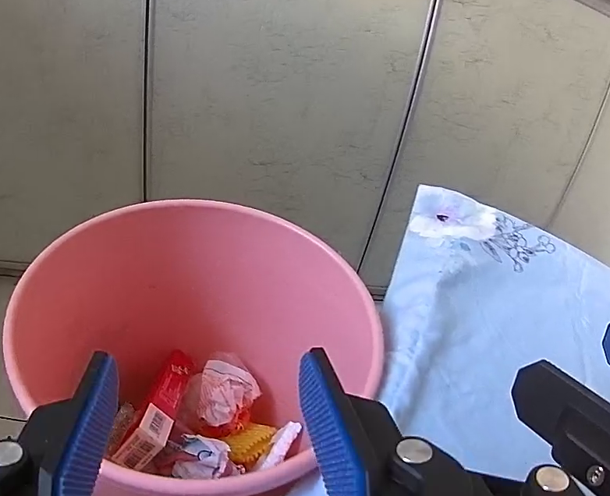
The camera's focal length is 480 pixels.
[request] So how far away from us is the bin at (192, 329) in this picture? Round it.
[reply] 40 centimetres or so.
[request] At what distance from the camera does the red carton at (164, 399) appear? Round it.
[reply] Somewhere near 34 centimetres.
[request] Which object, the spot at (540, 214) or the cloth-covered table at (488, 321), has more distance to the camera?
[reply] That's the spot at (540, 214).
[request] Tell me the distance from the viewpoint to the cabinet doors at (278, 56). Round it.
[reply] 63 centimetres or so.
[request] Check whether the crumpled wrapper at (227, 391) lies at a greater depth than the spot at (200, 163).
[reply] No
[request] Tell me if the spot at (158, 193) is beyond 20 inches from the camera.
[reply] Yes
